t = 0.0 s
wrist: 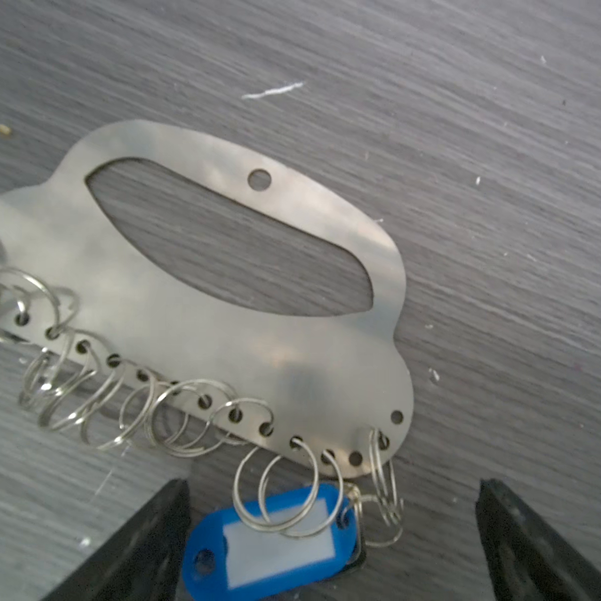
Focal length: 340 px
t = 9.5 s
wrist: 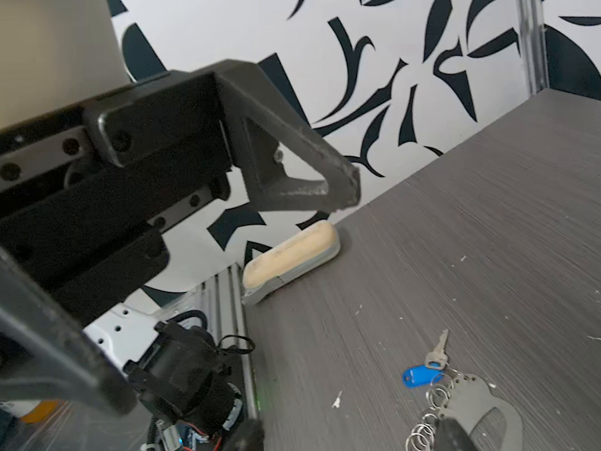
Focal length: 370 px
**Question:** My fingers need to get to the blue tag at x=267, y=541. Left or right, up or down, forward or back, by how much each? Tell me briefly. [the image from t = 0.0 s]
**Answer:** Shift 0.8 inches to the left, 0.6 inches down and 0.1 inches back.

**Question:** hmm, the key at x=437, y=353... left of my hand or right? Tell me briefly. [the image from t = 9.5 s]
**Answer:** Going by the photo, right.

